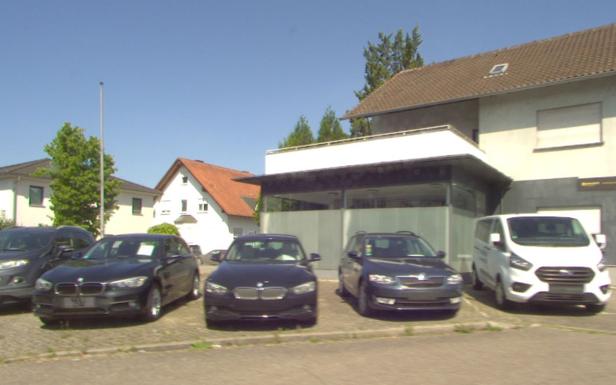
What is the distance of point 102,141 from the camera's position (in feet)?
51.0

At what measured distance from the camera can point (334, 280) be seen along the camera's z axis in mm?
15274

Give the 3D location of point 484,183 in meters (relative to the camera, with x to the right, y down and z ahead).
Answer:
(6.29, -0.33, 15.86)

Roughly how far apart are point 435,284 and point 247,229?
40.3 metres

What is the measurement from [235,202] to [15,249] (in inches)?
1488

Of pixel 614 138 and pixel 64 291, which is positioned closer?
pixel 64 291

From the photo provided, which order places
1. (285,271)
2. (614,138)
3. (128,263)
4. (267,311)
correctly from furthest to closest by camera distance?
1. (614,138)
2. (128,263)
3. (285,271)
4. (267,311)

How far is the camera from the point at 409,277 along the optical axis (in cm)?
720

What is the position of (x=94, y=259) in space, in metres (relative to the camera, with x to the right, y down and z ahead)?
(-3.69, 1.13, 8.00)

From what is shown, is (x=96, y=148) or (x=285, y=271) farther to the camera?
(x=96, y=148)

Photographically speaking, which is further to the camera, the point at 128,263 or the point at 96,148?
the point at 96,148

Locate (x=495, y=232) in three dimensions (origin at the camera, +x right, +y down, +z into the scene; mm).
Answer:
(4336, 885, 10190)

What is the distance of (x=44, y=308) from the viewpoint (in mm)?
6779

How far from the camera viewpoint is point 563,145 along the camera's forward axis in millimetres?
15103

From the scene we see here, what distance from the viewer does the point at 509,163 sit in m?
16.0

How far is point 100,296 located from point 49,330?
1.11 m

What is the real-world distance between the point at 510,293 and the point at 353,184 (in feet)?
24.5

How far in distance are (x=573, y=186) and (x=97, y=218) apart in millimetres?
17230

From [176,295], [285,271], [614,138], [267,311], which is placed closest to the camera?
[267,311]

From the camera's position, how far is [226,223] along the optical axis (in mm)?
44338

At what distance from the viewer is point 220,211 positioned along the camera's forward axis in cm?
4490

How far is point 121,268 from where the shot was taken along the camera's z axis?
23.9 ft

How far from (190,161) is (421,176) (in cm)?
3834
